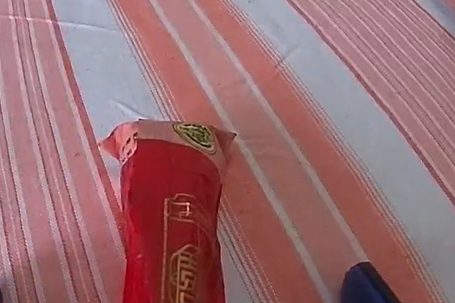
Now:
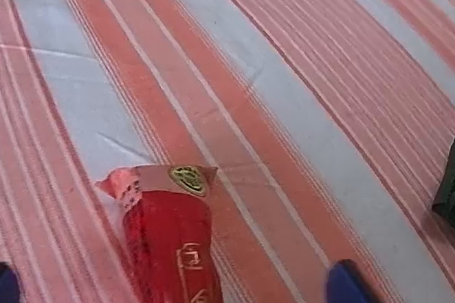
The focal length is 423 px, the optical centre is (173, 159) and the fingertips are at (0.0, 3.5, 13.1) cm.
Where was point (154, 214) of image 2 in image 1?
[146, 163]
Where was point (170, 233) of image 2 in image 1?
[161, 182]
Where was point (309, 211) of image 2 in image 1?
[339, 189]
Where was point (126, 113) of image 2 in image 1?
[145, 82]
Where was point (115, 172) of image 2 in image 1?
[119, 127]
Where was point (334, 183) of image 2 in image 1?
[369, 161]
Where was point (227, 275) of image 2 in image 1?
[237, 251]
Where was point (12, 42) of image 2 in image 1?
[39, 16]
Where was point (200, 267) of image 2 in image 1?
[191, 220]
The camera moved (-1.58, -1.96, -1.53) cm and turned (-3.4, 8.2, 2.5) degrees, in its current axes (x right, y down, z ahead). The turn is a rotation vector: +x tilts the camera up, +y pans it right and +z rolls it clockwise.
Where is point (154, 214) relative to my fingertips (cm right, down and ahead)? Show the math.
Match in image 1: (146, 163)
Lens distortion: small
Without the rotation = (146, 163) rotated by (3.4, -8.2, -2.5) degrees = (84, 140)
Parallax in y = 140 − 214 = -74 px
Pixels from centre = 140 − 159 = -19 px
Depth = (focal length × move down − pixels from centre × move ahead) ÷ parallax = (423 × (-1.96) − (-19) × (-1.53)) ÷ (-74) = (-829.08 − 29.07) ÷ (-74) = -858.15 ÷ (-74) = 11.6 cm
Right of the camera = (x − centre x) × depth ÷ focal length = (154 − 173) × 11.6 ÷ 423 = -0.5 cm
Down from the camera = (y − centre y) × depth ÷ focal length = (214 − 159) × 11.6 ÷ 423 = 1.5 cm
Offset = (right, down, depth) − fingertips = (-0.5, 1.5, 11.6) − (0.0, 3.5, 13.1) = (-0.5, -2.0, -1.5) cm
Would the fingertips close on that exact spot? no
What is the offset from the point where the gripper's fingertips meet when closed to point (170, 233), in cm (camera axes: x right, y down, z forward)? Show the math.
Match in image 1: (161, 182)
Lens distortion: small
Without the rotation = (161, 182) rotated by (3.4, -8.2, -2.5) degrees = (100, 159)
Parallax in y = 159 − 233 = -74 px
Pixels from centre = 159 − 159 = 0 px
Depth = (focal length × move down − pixels from centre × move ahead) ÷ parallax = (423 × (-1.96) − 0 × (-1.53)) ÷ (-74) = (-829.08 − 0) ÷ (-74) = -829.08 ÷ (-74) = 11.2 cm
Right of the camera = (x − centre x) × depth ÷ focal length = (170 − 173) × 11.2 ÷ 423 = -0.1 cm
Down from the camera = (y − centre y) × depth ÷ focal length = (233 − 159) × 11.2 ÷ 423 = 2.0 cm
Offset = (right, down, depth) − fingertips = (-0.1, 2.0, 11.2) − (0.0, 3.5, 13.1) = (-0.1, -1.5, -1.9) cm
Would the fingertips close on that exact spot? no
